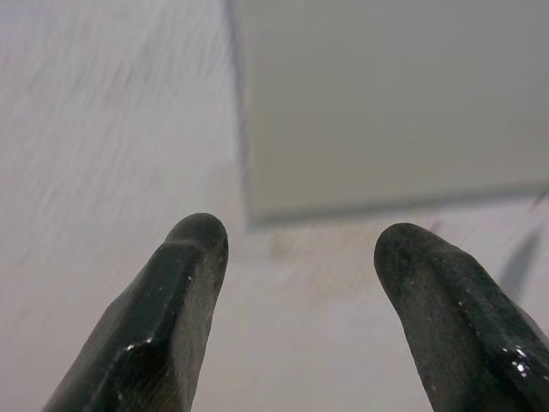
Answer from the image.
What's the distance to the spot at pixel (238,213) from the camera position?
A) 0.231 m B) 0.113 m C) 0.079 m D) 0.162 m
D
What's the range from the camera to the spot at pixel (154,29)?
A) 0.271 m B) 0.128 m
B
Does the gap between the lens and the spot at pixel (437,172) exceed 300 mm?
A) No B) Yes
A
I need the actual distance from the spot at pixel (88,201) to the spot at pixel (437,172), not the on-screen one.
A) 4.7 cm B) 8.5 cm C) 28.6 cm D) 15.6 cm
D
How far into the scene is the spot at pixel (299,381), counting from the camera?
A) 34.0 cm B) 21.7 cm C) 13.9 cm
B
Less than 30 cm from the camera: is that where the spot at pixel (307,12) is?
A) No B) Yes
B
